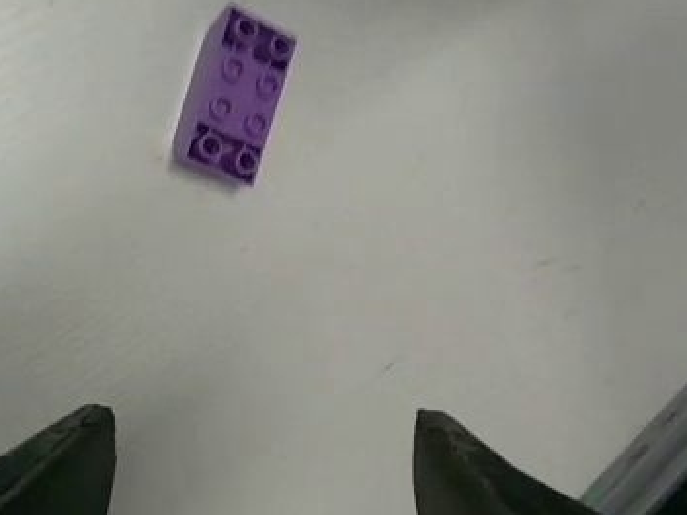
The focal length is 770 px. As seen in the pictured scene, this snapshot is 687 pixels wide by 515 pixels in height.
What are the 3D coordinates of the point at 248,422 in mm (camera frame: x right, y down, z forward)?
(-42, 74, 336)

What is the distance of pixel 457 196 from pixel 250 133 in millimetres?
129

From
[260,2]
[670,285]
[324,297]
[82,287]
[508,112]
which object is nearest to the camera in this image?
[82,287]

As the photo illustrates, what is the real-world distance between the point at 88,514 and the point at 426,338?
276mm

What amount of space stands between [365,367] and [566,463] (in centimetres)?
16.4

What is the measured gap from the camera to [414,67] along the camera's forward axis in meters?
0.377

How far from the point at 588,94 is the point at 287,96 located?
192 mm

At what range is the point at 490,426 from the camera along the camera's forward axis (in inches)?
16.46

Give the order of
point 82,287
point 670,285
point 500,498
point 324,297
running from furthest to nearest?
point 670,285 > point 324,297 > point 82,287 > point 500,498

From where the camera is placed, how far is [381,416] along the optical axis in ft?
1.234

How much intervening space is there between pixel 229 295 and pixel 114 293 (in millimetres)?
51

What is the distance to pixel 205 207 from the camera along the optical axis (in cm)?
32.0

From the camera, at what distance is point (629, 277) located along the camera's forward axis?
1.556ft

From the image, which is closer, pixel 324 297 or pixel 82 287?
pixel 82 287

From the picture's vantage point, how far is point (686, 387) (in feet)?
1.685

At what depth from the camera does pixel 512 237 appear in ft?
1.372

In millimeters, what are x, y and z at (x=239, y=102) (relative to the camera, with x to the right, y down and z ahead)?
(-41, -61, 307)

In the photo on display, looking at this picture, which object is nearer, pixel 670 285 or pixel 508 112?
pixel 508 112

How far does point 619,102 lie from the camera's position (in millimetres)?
459

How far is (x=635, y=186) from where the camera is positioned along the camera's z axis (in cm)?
47.2

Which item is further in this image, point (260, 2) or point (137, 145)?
point (260, 2)

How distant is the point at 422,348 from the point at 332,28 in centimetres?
15.8

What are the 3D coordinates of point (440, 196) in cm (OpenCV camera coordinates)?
(4.7, -3.0, 38.9)
